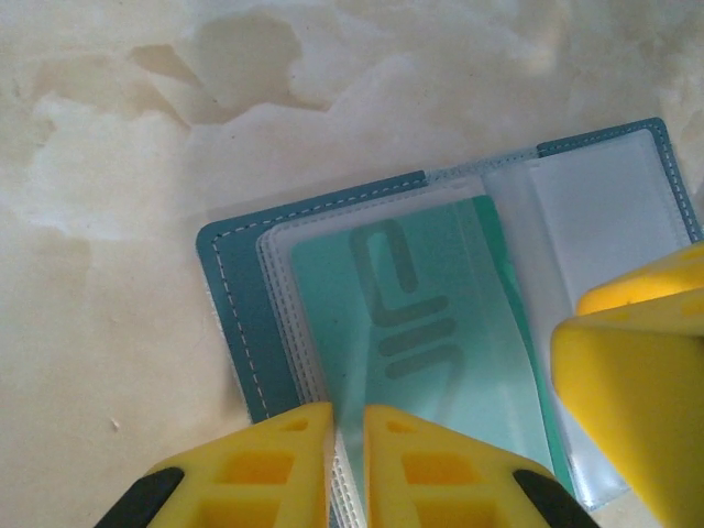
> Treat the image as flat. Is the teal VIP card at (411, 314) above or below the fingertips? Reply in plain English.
The teal VIP card at (411, 314) appears above the fingertips in the image.
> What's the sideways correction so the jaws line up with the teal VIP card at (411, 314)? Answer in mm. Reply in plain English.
To line the gripper up with the teal VIP card at (411, 314), it needs to move 15 millimeters right.
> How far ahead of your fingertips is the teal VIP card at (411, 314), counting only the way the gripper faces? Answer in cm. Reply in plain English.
The approach depth from the fingertips to the teal VIP card at (411, 314) is about 1.9 centimeters.
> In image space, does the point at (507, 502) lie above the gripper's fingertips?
No.
